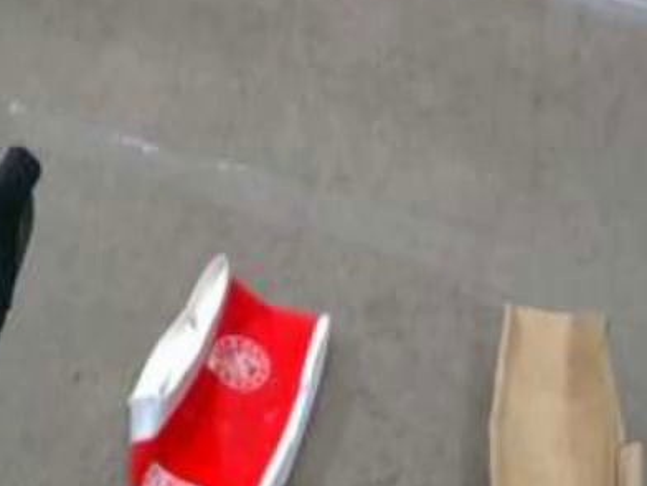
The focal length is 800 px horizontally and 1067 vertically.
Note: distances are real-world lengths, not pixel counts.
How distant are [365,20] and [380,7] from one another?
0.124 ft

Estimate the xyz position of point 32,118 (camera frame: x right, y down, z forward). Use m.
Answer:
(-0.252, -0.081, 0.698)

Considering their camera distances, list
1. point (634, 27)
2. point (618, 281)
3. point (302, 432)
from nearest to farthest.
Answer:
point (302, 432)
point (618, 281)
point (634, 27)

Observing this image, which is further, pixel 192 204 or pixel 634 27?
pixel 634 27

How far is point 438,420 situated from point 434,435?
0.43 inches

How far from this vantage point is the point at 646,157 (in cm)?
76.0

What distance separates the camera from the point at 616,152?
29.91 inches

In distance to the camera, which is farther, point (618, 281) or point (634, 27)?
point (634, 27)

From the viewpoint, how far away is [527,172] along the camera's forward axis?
72.3 cm

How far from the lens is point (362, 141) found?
28.70 inches

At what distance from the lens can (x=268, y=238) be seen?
62.7cm

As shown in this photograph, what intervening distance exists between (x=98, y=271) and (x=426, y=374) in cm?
23.9

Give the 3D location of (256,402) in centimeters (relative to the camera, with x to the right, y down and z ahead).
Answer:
(-4.0, 7.2, 49.3)

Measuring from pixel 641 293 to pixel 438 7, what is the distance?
0.393 metres

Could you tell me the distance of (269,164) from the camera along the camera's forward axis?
2.266ft

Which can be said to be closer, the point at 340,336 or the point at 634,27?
the point at 340,336

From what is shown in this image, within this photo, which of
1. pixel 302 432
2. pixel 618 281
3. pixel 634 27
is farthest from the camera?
pixel 634 27

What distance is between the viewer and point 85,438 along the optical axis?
19.17 inches

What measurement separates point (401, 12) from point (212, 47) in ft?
0.740

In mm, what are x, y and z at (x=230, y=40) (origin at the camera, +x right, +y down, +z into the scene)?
(-95, -154, 823)

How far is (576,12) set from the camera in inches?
37.70

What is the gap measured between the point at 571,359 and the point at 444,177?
0.753 feet

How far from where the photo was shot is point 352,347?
0.560m
